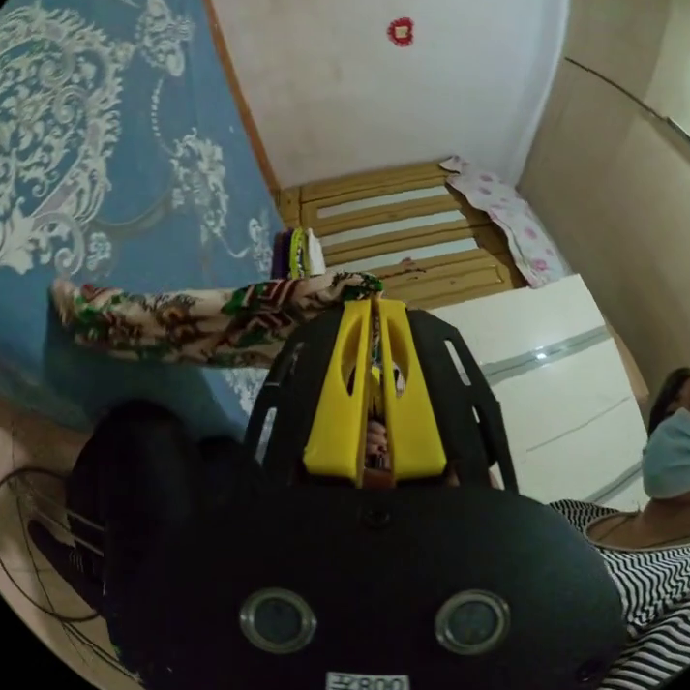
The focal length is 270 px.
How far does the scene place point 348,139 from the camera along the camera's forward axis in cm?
314.3

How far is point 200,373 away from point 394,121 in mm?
3955

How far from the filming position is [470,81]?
2.222 metres

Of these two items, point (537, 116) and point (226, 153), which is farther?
point (537, 116)

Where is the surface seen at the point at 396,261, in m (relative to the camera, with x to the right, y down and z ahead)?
(0.613, -1.000, 3.123)

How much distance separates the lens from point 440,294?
9.329ft

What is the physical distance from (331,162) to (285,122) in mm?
949

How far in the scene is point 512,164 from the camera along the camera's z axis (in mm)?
3490

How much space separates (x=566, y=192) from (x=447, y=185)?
1953mm

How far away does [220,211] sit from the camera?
3.108 ft

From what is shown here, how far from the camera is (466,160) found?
344.1cm

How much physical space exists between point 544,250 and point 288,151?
3.732m

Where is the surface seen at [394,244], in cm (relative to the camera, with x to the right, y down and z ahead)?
(61.3, -126.2, 321.4)

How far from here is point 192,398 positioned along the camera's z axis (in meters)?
0.656

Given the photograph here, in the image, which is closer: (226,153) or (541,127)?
(226,153)

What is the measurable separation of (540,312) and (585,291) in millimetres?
722

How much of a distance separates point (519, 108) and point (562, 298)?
3.049 m

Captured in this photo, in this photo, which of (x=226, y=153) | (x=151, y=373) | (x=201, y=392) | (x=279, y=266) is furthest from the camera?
(x=279, y=266)

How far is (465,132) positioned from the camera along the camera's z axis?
298.2 centimetres

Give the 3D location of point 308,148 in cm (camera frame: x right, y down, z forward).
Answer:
(-59.9, -278.0, 323.5)

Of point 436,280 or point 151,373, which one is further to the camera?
point 436,280

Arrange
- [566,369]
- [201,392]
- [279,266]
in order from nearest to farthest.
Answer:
[201,392]
[279,266]
[566,369]

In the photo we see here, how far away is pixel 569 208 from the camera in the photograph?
285.8 cm
